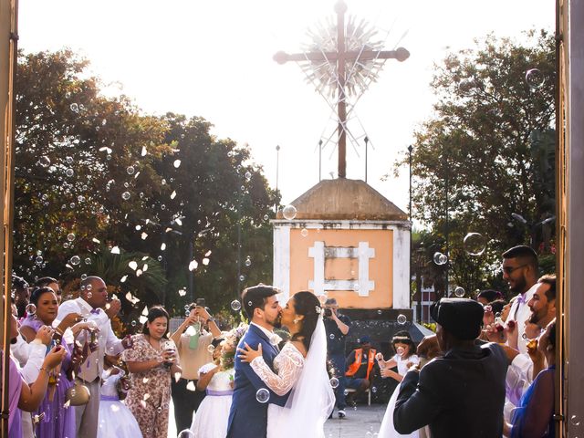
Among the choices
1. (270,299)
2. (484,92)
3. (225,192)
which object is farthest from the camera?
(225,192)

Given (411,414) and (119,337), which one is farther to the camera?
(119,337)

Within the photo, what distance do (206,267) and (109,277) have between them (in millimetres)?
10414

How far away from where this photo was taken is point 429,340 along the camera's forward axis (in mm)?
5637

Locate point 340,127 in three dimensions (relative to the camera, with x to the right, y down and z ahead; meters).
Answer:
(0.64, -1.20, 12.52)

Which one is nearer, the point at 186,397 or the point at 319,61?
the point at 186,397

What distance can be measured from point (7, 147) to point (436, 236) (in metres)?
22.8

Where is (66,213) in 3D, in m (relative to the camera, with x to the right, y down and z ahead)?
(-4.59, -0.10, 19.47)

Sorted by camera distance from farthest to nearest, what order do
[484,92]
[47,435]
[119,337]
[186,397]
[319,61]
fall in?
[484,92]
[119,337]
[319,61]
[186,397]
[47,435]

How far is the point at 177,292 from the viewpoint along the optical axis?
3012cm

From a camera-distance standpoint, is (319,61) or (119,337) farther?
(119,337)

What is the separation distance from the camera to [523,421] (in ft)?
13.2

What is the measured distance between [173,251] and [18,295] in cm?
2262

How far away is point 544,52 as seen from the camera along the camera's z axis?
2273 centimetres

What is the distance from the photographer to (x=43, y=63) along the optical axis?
20047 mm

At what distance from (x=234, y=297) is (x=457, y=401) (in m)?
28.1

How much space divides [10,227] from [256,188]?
31508mm

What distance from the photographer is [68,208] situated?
1952 cm

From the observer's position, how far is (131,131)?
21734 mm

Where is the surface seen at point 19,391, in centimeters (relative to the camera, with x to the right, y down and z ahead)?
(-132, 84, 466)

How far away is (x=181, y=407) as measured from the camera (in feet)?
30.8

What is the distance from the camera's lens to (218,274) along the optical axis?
100 feet

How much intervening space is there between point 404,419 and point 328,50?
879cm
